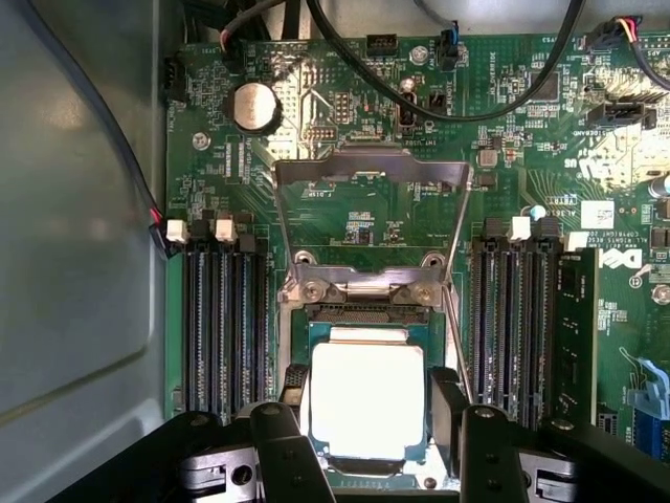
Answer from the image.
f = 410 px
1. If I want a cropped picture showing the cpu without the coin battery at (254, 107), should I cut from the left or right side?
left
2. Would sliding the cpu a little leftward in the image bring it nearer to the coin battery at (254, 107)?
yes
